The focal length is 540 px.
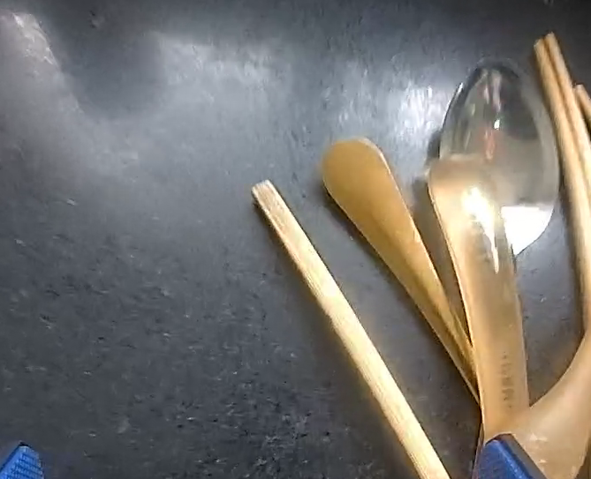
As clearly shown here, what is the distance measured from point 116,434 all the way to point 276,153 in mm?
87

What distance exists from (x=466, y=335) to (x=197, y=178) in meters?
0.084

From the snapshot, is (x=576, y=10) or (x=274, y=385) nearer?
(x=274, y=385)

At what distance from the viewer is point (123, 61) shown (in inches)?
6.27

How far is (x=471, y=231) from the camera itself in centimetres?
14.3

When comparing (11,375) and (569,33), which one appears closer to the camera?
(11,375)

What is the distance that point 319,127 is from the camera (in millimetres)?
156

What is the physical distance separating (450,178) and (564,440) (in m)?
0.078

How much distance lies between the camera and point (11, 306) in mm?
132

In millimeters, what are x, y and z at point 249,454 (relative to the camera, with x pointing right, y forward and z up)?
(-11, 125, -53)

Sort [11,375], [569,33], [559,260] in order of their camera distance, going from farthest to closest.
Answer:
[569,33] → [559,260] → [11,375]

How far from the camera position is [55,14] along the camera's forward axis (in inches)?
6.50

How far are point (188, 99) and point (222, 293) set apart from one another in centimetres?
6.0

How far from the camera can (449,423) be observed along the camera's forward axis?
0.431 feet

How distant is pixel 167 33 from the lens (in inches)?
6.44

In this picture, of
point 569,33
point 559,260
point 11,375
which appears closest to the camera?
point 11,375

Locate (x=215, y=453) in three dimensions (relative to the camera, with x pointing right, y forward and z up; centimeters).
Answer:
(-1.9, 12.5, -5.2)

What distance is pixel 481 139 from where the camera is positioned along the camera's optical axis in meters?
0.159

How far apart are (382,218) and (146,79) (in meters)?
0.082

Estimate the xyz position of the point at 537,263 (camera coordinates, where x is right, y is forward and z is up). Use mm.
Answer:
(71, 148, -6)

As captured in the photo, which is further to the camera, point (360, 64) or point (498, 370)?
point (360, 64)

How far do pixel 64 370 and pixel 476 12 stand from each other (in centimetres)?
17.7

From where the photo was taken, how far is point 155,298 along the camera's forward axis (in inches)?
5.36
